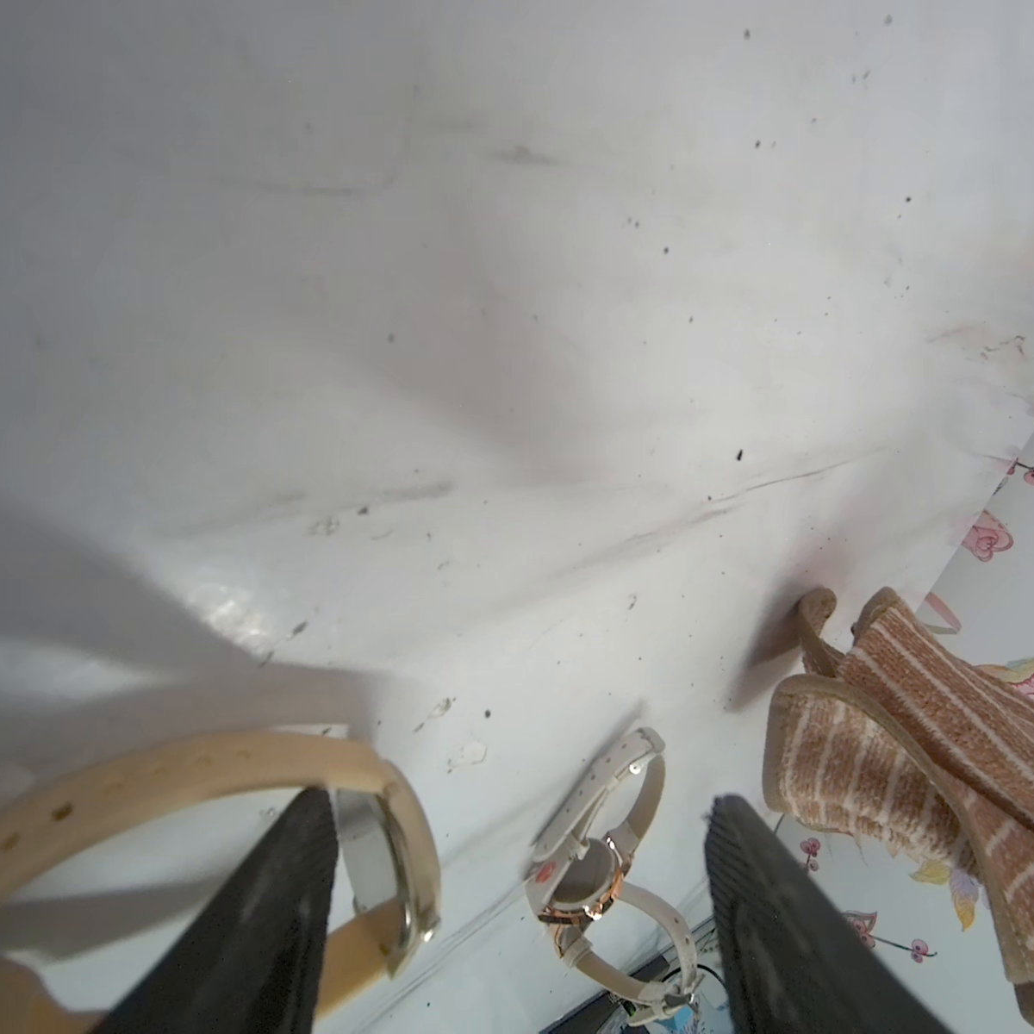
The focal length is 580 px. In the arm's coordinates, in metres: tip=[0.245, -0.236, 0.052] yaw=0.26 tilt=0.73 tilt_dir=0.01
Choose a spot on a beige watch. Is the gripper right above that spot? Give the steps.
Beige watch: at (98, 802)
Spot straight below the gripper: (415, 673)
Offset right in the image ≈ -0.050 m
Offset up in the image ≈ 0.019 m (measured parallel to the ground, though from here the point appears below the landing spot)
Image right, in the arm's axes = (cos(yaw), sin(yaw)) = (cos(0.26), sin(0.26)) = (0.966, 0.257)
Image up, in the arm's axes = (-sin(yaw), cos(yaw)) = (-0.257, 0.966)
Move = offset right × image right + offset up × image up = -0.050 × (0.966, 0.257) + 0.019 × (-0.257, 0.966) = (-0.053, 0.006) m
Goal = tip + move = (0.245, -0.236) + (-0.053, 0.006) = (0.192, -0.230) m
Distance to move = √((-0.053)² + 0.006²) = 0.053 m
Lined up (within 0.02 m)? 0.053 ≥ 0.02, so no
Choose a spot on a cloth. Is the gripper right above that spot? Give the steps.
Cloth: at (920, 759)
Spot straight below the gripper: (415, 673)
Offset right in the image ≈ 0.154 m
Offset up in the image ≈ -0.101 m
Image right, in the arm's axes = (cos(yaw), sin(yaw)) = (cos(0.26), sin(0.26)) = (0.966, 0.257)
Image up, in the arm's axes = (-sin(yaw), cos(yaw)) = (-0.257, 0.966)
Move = offset right × image right + offset up × image up = 0.154 × (0.966, 0.257) + (-0.101) × (-0.257, 0.966) = (0.175, -0.058) m
Goal = tip + move = (0.245, -0.236) + (0.175, -0.058) = (0.420, -0.294) m
Distance to move = √(0.175² + (-0.058)²) = 0.184 m
Lined up (within 0.02 m)? 0.184 ≥ 0.02, so no
